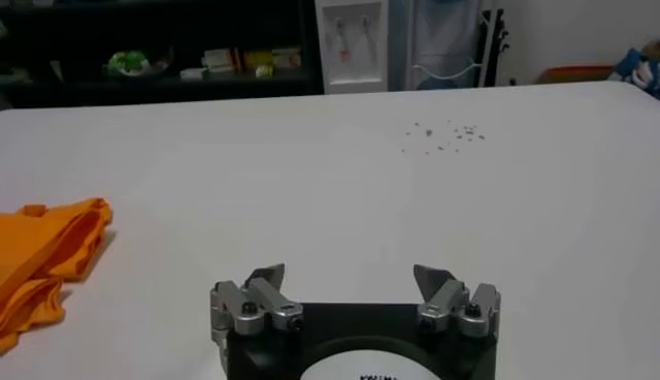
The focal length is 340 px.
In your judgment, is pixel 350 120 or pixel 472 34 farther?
pixel 472 34

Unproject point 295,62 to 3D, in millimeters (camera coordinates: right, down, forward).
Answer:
(-197, -673, 1750)

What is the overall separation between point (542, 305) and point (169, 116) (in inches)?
24.25

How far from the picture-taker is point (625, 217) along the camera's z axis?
32.4 cm

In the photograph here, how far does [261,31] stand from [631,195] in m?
1.823

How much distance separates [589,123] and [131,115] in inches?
29.39

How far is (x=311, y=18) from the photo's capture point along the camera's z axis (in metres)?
1.665

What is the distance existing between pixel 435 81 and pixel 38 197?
156.6 cm

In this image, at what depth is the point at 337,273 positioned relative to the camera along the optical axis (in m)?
0.302

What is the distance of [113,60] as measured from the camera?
5.700 feet

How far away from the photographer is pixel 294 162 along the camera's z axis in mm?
450

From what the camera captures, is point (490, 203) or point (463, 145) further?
point (463, 145)

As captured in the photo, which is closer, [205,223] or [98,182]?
[205,223]

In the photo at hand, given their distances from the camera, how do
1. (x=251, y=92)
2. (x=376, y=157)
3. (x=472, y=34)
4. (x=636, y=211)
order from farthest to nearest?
(x=251, y=92), (x=472, y=34), (x=376, y=157), (x=636, y=211)

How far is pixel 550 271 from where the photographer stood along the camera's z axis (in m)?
0.285

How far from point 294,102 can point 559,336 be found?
501 millimetres

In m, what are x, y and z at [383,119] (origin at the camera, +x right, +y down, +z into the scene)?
(0.076, -0.114, 0.526)

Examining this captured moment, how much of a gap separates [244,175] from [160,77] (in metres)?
1.713

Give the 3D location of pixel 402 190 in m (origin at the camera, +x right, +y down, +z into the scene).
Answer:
(0.078, -0.004, 0.385)

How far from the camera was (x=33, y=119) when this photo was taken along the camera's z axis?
2.152ft

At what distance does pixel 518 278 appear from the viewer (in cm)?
28.2

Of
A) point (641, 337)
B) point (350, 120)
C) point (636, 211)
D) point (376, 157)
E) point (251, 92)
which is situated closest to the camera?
point (641, 337)

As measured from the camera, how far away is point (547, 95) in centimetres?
53.9
